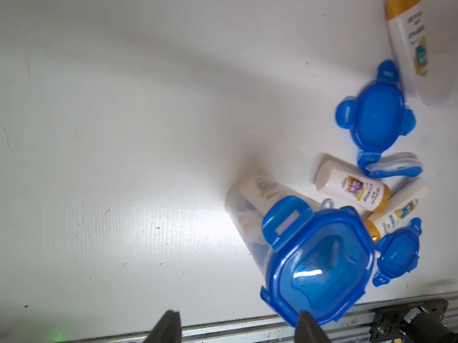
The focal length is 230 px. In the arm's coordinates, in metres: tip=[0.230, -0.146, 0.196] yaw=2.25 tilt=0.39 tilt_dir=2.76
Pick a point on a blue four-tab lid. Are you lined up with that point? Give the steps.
Blue four-tab lid: at (323, 258)
Spot straight below the gripper: (182, 195)
Offset right in the image ~ 0.075 m
Offset up in the image ~ -0.009 m
Image right, in the arm's axes = (cos(yaw), sin(yaw)) = (cos(2.25), sin(2.25)) = (-0.628, 0.778)
Image up, in the arm's axes = (-sin(yaw), cos(yaw)) = (-0.778, -0.628)
Move = offset right * image right + offset up * image up = 0.075 * (-0.628, 0.778) + (-0.009) * (-0.778, -0.628) = (-0.040, 0.064) m
Target = tip + move = (0.230, -0.146) + (-0.040, 0.064) = (0.190, -0.082) m
Length of the move = sqrt((-0.040)**2 + 0.064**2) = 0.075 m
Lined up (within 0.02 m)? 0.075 >= 0.02, so no
